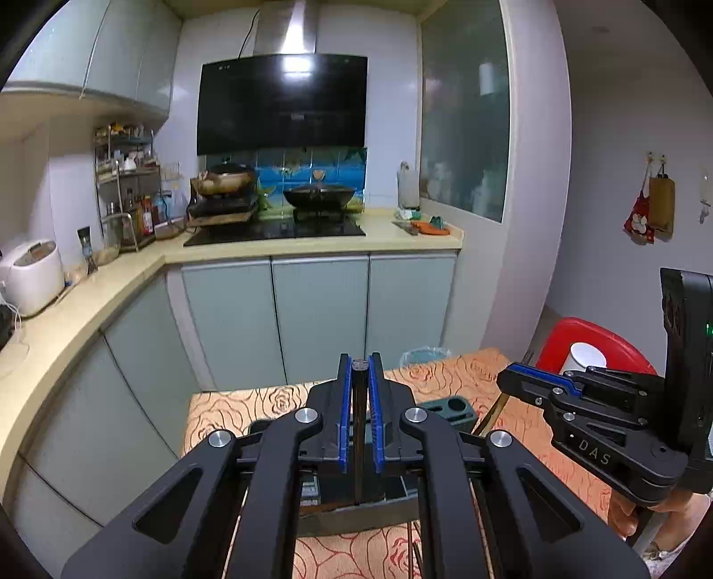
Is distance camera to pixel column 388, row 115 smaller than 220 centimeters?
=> Yes
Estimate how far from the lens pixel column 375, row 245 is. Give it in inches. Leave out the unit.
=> 39.8
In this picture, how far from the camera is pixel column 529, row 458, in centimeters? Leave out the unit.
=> 5.2
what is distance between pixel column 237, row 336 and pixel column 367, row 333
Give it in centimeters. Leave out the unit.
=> 55.8
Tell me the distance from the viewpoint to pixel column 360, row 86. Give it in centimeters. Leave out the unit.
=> 107.7
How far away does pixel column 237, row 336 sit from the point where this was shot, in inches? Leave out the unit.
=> 42.1
